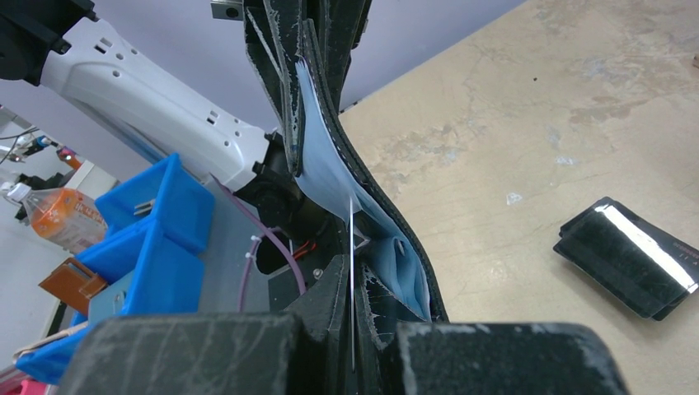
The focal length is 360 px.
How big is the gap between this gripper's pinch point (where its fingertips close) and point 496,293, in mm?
253

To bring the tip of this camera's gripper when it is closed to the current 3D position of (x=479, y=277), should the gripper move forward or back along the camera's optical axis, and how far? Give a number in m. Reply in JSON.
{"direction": "forward", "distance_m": 0.219}

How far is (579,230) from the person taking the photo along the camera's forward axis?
32.0 cm

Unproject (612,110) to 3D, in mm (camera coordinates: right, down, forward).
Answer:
(291, -104, 402)

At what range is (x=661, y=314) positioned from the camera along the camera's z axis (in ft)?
0.85

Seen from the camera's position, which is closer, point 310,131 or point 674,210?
point 310,131

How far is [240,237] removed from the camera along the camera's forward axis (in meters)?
0.58

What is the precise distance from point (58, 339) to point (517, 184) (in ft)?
2.08

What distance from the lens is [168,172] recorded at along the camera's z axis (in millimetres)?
582

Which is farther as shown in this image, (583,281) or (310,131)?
(583,281)

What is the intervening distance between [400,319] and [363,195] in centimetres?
3.8

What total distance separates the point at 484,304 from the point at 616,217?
141mm

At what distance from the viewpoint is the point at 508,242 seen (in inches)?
14.68

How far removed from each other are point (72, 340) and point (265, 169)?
13.15 inches

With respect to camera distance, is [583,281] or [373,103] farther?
[373,103]

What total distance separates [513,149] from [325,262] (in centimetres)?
27.4

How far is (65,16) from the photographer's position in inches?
11.70

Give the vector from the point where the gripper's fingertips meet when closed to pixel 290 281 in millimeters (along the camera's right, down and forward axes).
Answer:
(-85, 80, 328)

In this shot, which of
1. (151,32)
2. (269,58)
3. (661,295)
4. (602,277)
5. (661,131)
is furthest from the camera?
(151,32)

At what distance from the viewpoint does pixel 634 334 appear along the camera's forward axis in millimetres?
281

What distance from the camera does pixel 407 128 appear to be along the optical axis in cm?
55.2

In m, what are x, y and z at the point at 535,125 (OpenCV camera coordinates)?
(0.222, -0.095, 0.441)

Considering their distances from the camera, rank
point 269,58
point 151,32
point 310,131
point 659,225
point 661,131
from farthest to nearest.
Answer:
1. point 151,32
2. point 661,131
3. point 659,225
4. point 269,58
5. point 310,131

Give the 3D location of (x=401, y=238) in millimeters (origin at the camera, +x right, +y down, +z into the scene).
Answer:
(14, 11, 110)

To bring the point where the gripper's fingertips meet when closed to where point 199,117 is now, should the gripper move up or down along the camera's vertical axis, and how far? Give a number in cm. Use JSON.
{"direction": "up", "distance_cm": 11.1}

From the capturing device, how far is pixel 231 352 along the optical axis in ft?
0.10

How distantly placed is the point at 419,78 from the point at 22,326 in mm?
1969
